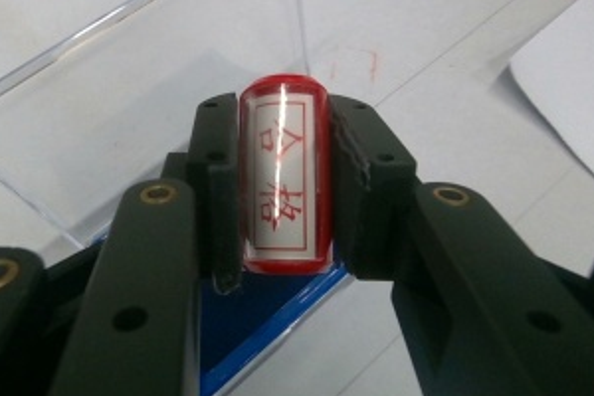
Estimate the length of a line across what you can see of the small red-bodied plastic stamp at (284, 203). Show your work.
Real size ≈ 4.7 cm
Opposite edges: (283, 74), (286, 274)
Apparent size = √((286 - 283)² + (274 - 74)²) = 200 px
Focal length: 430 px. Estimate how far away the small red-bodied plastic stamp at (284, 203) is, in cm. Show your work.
Depth = focal length · real size / apparent size = 430 · 4.7 / 200 = 10.1 cm
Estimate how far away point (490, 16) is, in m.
0.256
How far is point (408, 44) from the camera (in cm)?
24.8
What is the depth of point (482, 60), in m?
0.247
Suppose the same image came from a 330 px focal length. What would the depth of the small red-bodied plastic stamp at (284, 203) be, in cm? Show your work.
Depth = focal length · real size / apparent size = 330 · 4.7 / 200 = 7.8 cm
